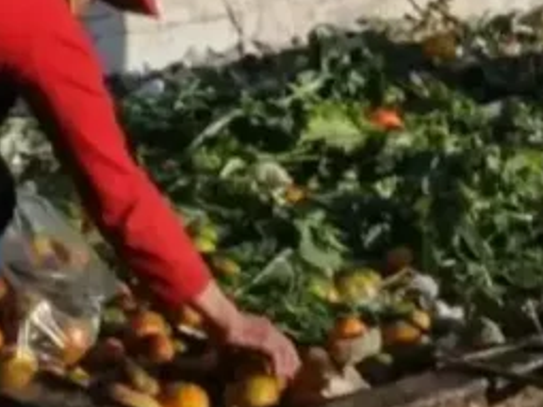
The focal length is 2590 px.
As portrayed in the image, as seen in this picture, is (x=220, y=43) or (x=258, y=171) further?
(x=220, y=43)

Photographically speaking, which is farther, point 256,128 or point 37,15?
point 256,128

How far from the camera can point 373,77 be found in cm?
799

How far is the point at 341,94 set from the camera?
783 cm

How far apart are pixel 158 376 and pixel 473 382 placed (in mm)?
729

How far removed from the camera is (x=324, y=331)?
5.63m

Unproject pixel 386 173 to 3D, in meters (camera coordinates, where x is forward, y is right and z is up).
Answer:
(6.98, 0.31, 0.08)

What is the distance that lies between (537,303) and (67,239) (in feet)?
3.57

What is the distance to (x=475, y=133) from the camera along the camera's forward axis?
7555 millimetres

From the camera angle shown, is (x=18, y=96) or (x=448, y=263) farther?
(x=448, y=263)

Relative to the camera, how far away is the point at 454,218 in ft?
20.9

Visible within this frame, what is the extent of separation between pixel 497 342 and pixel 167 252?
1.01m

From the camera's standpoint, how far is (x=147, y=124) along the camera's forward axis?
7.44 m

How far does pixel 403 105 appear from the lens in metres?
7.87

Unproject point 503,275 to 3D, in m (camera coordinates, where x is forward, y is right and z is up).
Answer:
(6.09, 0.55, -0.17)

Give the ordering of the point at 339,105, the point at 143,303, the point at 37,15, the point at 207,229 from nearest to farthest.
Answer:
the point at 37,15 → the point at 143,303 → the point at 207,229 → the point at 339,105

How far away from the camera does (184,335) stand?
5.30 m

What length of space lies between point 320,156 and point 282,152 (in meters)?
0.11

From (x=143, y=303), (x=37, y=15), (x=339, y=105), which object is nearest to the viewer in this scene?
(x=37, y=15)

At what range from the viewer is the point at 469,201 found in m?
6.56

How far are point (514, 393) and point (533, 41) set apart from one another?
13.8ft

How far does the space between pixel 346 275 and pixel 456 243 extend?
0.38 metres

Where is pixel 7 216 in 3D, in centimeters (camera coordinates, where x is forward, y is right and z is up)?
(478, -49, -2)
